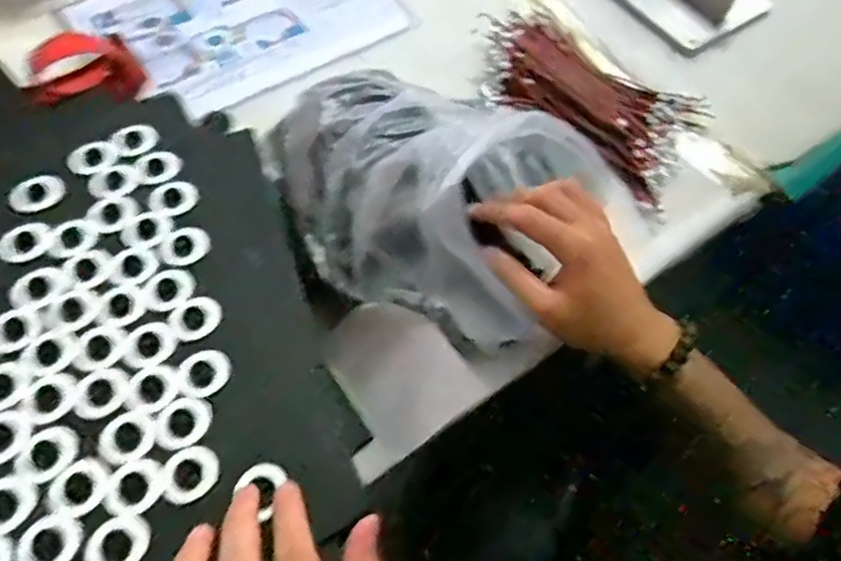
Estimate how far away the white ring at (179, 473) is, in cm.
35.3
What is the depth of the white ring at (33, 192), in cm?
44.8
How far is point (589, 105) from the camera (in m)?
0.61
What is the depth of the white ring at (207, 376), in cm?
38.3
